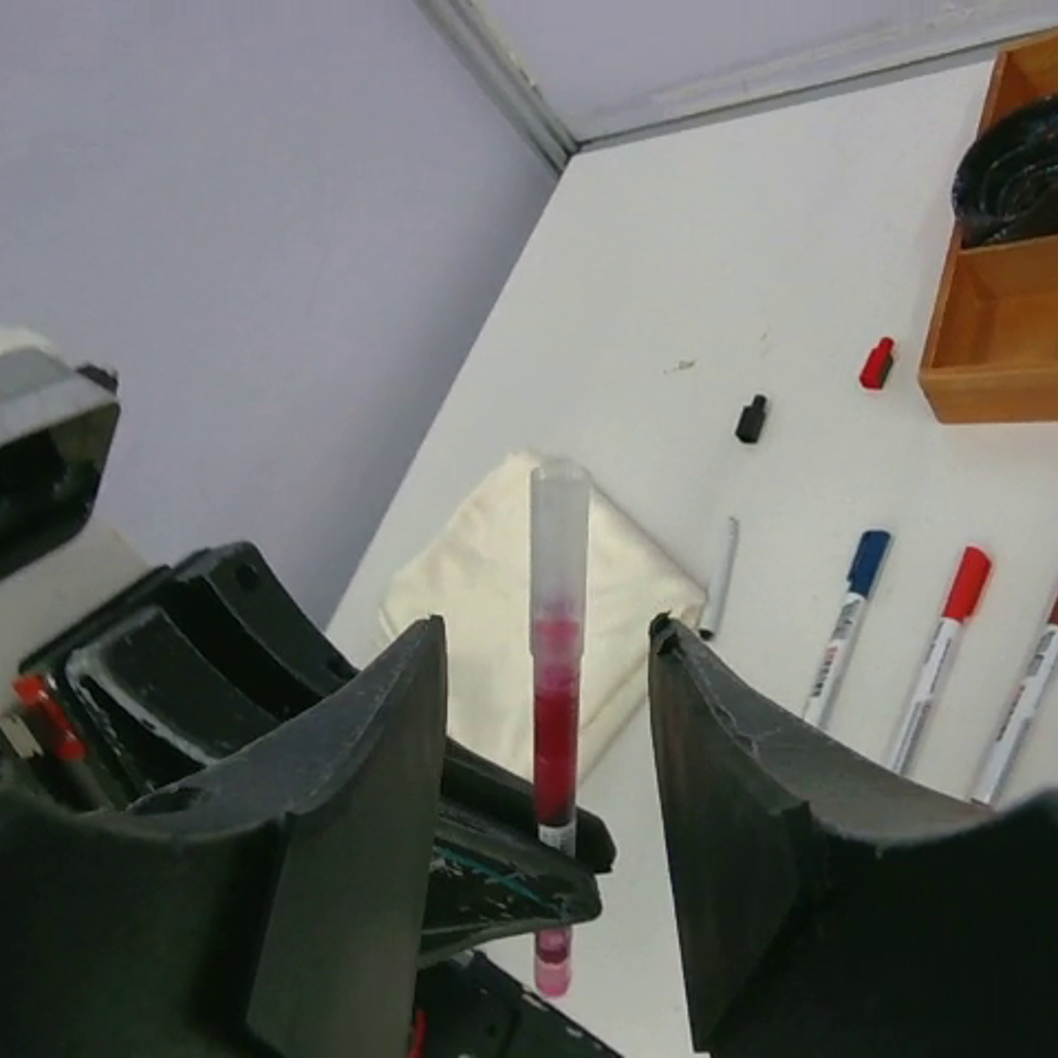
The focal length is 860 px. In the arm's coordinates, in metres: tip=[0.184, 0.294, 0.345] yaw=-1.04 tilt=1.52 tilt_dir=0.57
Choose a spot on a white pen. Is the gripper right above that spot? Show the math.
White pen: at (966, 589)
Spot straight below the gripper: (1009, 926)
Error right in the picture ~ 0.027 m (as if seen from straight overhead; perspective puts the point's pixel left of the landing spot)
Error up in the picture ~ 0.157 m
Picture right, in the arm's axes = (cos(yaw), sin(yaw)) = (cos(-1.04), sin(-1.04)) = (0.506, -0.862)
Picture up, in the arm's axes = (-sin(yaw), cos(yaw)) = (0.862, 0.506)
Move = error right * picture right + error up * picture up = 0.027 * (0.506, -0.862) + 0.157 * (0.862, 0.506) = (0.149, 0.056) m
Target = tip + move = (0.184, 0.294) + (0.149, 0.056) = (0.333, 0.350) m
Length of the move = sqrt(0.149**2 + 0.056**2) = 0.159 m
Lined up (within 0.02 m)? 0.159 >= 0.02, so no
